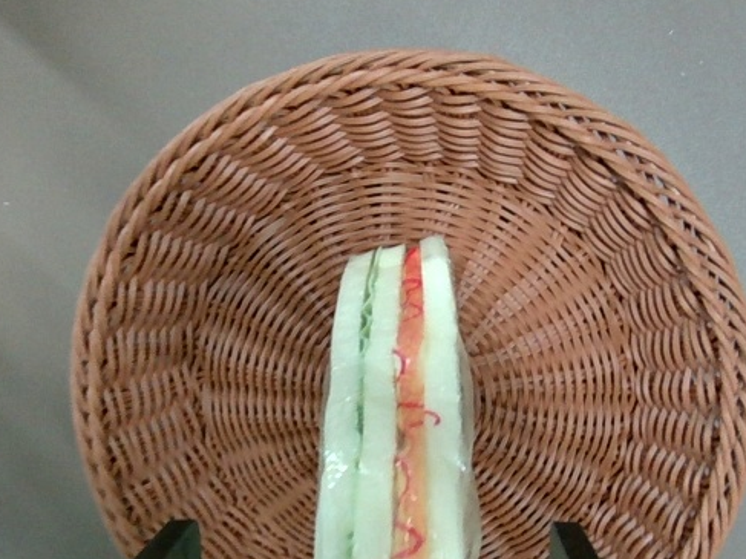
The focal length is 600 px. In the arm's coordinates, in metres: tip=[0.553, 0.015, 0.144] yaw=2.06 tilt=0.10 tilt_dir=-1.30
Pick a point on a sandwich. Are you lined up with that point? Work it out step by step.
Sandwich: at (397, 438)
Where the gripper would land: (395, 484)
Gap right in the image ≈ -0.001 m
Gap up in the image ≈ 0.012 m
Image right, in the arm's axes = (cos(yaw), sin(yaw)) = (cos(2.06), sin(2.06)) = (-0.470, 0.883)
Image up, in the arm's axes = (-sin(yaw), cos(yaw)) = (-0.883, -0.470)
Move = gap right × image right + gap up × image up = -0.001 × (-0.470, 0.883) + 0.012 × (-0.883, -0.470) = (-0.010, -0.007) m
New position = tip + move = (0.553, 0.015) + (-0.010, -0.007) = (0.543, 0.008) m
Length of the move = √((-0.010)² + (-0.007)²) = 0.012 m
Lined up (within 0.02 m)? 0.012 < 0.02, so yes
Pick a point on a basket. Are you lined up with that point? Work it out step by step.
Basket: at (206, 346)
Where the gripper would land: (395, 484)
Gap right in the image ≈ -0.108 m
Gap up in the image ≈ 0.031 m
Image right, in the arm's axes = (cos(yaw), sin(yaw)) = (cos(2.06), sin(2.06)) = (-0.470, 0.883)
Image up, in the arm's axes = (-sin(yaw), cos(yaw)) = (-0.883, -0.470)
Move = gap right × image right + gap up × image up = -0.108 × (-0.470, 0.883) + 0.031 × (-0.883, -0.470) = (0.023, -0.110) m
New position = tip + move = (0.553, 0.015) + (0.023, -0.110) = (0.576, -0.095) m
Length of the move = √(0.023² + (-0.110)²) = 0.112 m
Lined up (within 0.02 m)? 0.112 ≥ 0.02, so no
